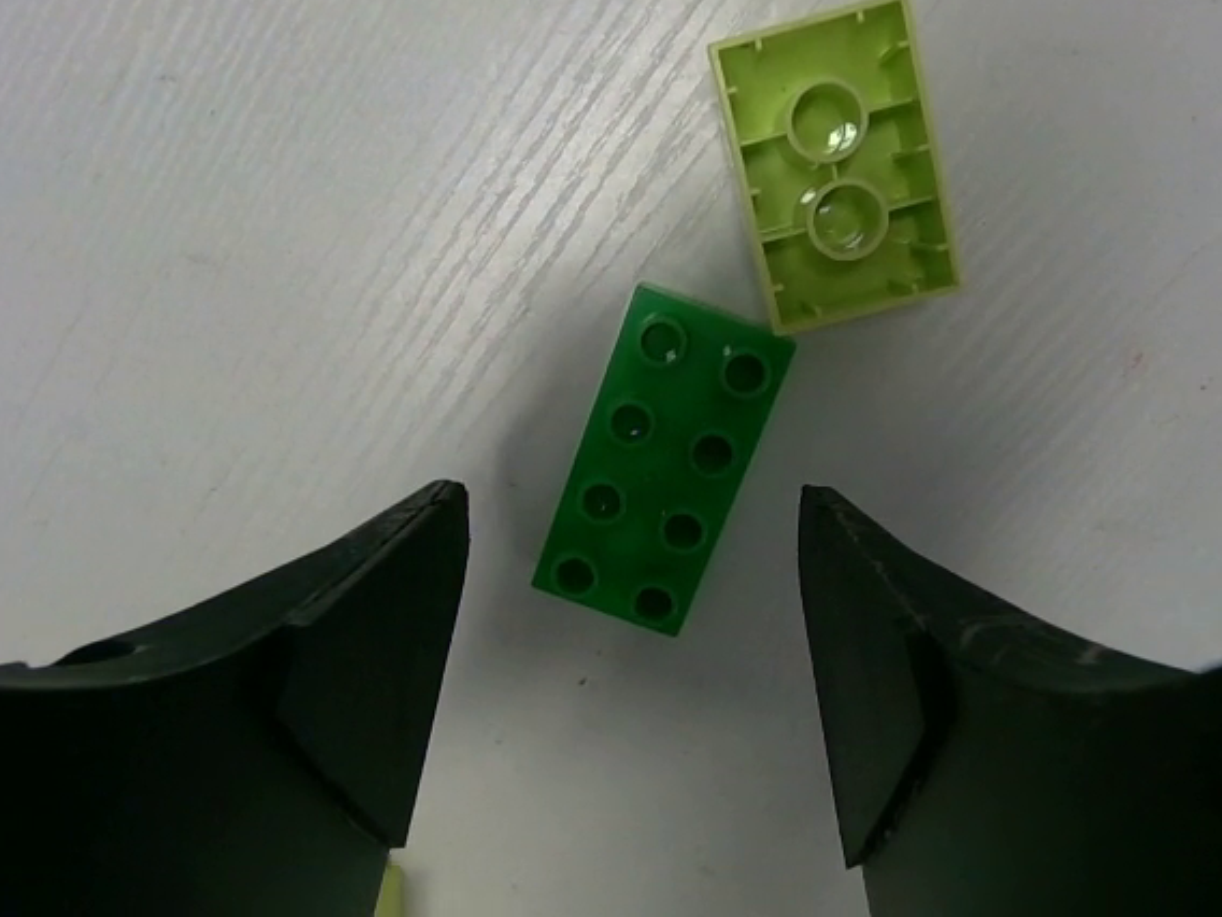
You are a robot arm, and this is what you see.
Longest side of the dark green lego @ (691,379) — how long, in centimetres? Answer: 6.3
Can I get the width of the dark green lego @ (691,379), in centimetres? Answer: 3.0
